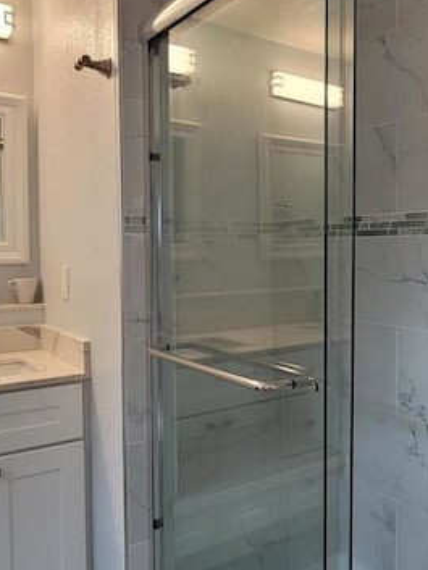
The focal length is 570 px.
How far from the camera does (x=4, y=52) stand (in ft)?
8.14

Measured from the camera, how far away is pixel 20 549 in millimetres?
1973

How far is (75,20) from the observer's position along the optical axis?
207cm

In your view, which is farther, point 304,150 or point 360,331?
point 360,331

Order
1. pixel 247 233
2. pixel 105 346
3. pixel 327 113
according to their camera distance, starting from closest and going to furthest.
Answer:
pixel 327 113, pixel 247 233, pixel 105 346

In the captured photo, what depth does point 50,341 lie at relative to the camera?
2417 millimetres

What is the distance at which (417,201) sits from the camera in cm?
179

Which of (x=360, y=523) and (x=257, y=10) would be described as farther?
(x=360, y=523)

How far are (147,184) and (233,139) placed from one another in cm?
33

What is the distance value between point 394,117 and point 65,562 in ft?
6.11

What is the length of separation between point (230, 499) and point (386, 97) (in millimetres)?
1404

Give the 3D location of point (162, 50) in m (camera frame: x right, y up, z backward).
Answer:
(-0.14, 0.71, -1.76)

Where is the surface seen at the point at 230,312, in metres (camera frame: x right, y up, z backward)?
(0.06, -0.08, -1.63)

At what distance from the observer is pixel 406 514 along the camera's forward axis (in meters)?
1.92

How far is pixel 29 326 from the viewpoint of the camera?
2.50 metres

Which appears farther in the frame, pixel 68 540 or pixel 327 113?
pixel 68 540

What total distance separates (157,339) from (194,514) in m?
0.56

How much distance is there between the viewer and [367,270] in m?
2.02

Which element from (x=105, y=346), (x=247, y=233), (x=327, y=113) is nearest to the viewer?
(x=327, y=113)

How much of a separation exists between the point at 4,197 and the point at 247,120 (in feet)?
4.24

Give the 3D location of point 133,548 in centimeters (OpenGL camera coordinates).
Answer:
(-23, -80, -183)

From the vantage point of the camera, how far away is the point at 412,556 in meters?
1.89

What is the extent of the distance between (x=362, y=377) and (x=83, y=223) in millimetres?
1132
